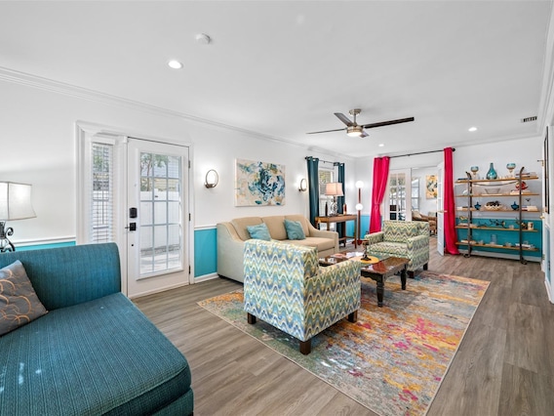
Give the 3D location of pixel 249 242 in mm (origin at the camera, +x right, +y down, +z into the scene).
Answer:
(-266, 329, 2634)

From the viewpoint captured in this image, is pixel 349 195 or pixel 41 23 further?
pixel 349 195

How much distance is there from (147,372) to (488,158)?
7.06 metres

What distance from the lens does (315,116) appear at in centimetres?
414

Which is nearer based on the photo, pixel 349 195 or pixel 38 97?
pixel 38 97

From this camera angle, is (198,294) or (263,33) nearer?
(263,33)

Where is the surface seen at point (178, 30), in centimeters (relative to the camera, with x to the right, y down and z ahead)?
(-75, -134, 209)

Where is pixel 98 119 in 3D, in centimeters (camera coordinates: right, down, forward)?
(-212, -105, 326)

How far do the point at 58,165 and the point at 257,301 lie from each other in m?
2.60

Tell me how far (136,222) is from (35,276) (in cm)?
166

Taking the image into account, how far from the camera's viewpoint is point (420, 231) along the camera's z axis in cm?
482

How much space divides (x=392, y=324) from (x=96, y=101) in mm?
4085

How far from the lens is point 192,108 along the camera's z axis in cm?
377

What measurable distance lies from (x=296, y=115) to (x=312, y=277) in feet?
8.76

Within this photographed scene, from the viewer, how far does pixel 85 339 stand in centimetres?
151

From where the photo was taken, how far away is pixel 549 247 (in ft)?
11.6

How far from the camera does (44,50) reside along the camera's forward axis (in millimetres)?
2310

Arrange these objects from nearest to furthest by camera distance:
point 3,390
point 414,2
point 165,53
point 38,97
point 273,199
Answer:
1. point 3,390
2. point 414,2
3. point 165,53
4. point 38,97
5. point 273,199

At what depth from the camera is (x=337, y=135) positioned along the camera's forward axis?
5.24 meters

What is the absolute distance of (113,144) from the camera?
133 inches

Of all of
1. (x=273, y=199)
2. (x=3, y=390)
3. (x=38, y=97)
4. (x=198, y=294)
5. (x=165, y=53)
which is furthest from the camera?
(x=273, y=199)

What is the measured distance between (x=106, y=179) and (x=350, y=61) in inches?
120

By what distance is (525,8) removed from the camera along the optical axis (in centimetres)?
192
